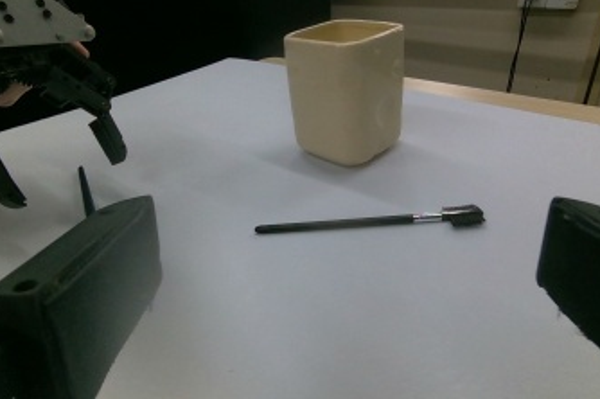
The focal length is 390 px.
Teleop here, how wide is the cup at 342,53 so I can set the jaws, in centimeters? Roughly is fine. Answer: 10cm
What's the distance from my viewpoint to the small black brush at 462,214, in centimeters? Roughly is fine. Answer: 27cm
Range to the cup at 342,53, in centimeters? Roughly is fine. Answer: 29cm
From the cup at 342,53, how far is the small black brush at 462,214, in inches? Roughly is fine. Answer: 6in
